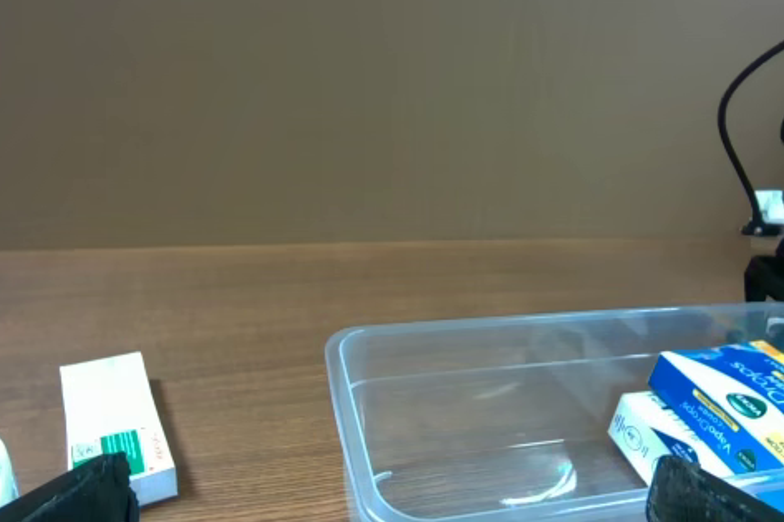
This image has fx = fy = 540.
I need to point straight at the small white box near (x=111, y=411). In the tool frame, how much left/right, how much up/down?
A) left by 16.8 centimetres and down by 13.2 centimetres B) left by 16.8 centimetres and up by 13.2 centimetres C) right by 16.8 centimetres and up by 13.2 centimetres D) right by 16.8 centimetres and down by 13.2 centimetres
A) left by 16.8 centimetres and down by 13.2 centimetres
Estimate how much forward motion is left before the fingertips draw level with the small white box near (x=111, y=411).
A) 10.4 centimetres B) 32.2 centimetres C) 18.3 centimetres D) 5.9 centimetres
C) 18.3 centimetres
